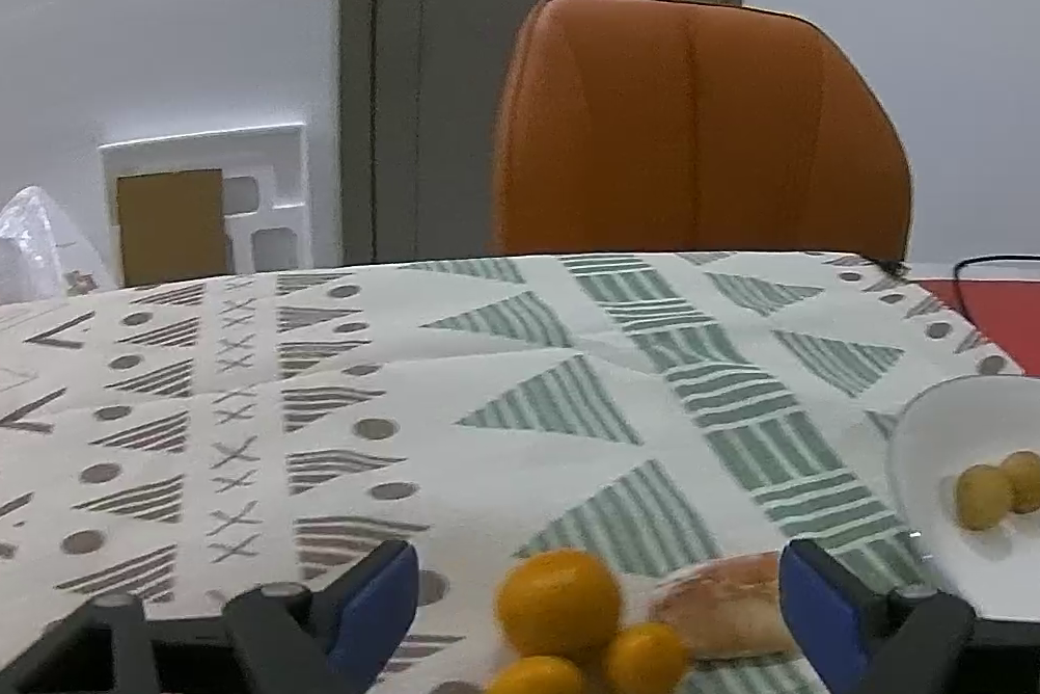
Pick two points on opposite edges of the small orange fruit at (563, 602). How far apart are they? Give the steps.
Actual size: about 3.8 cm
Edge pixels: (495, 602), (621, 602)
Size in the image = 621 - 495 = 126 px
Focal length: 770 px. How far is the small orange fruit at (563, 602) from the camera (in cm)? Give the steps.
Distance from the camera = focal length * actual size / size in the image = 770 * 3.8 / 126 = 23.2 cm
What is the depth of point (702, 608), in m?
0.238
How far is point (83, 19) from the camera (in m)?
1.187
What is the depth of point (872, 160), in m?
0.778
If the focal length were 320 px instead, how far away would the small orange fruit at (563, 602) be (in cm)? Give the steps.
Distance from the camera = focal length * actual size / size in the image = 320 * 3.8 / 126 = 9.7 cm
